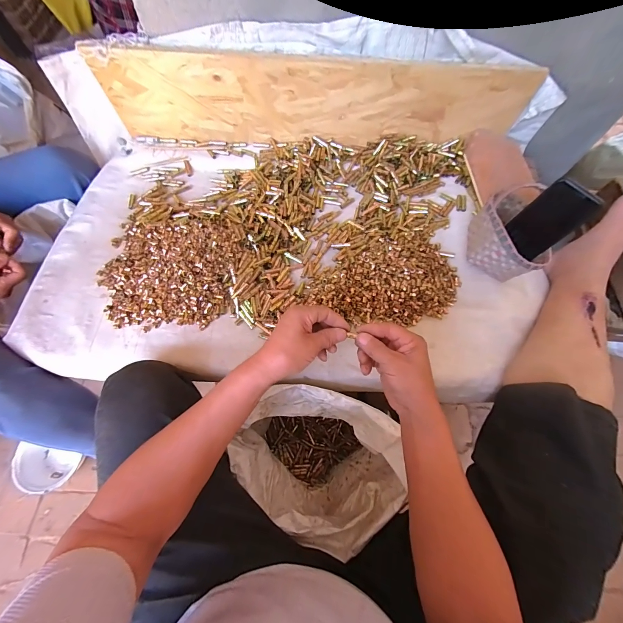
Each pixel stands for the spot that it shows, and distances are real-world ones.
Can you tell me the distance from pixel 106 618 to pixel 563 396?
20.89 inches

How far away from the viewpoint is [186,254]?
0.535 meters

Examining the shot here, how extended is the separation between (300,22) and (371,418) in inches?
28.06

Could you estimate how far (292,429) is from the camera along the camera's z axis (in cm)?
77.2

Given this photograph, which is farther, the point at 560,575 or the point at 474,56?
the point at 474,56

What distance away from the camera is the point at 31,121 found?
80.1 centimetres

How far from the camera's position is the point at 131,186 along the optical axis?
67.1 centimetres

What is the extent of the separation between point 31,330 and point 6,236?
0.746 ft

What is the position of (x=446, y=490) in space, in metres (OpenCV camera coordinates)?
(0.156, 0.207, 0.333)

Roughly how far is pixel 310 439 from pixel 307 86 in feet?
2.678

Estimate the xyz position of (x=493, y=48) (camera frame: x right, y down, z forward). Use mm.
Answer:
(337, -487, 535)

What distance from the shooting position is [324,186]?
2.260 ft

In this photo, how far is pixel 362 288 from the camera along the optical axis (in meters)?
0.546

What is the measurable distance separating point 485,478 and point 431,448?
0.105 meters

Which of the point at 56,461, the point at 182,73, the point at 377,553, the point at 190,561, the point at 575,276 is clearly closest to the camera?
the point at 190,561

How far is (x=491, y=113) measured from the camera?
635 mm

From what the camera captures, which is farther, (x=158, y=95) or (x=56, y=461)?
(x=56, y=461)

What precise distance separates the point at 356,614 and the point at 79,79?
1.081 metres

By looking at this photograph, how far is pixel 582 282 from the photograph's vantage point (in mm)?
516

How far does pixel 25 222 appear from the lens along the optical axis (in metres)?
0.650

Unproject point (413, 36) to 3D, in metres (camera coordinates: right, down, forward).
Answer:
(0.190, -0.513, 0.539)

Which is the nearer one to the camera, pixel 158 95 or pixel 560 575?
pixel 560 575

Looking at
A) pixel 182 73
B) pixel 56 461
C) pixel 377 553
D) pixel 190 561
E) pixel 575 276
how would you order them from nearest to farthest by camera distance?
pixel 190 561, pixel 377 553, pixel 575 276, pixel 182 73, pixel 56 461
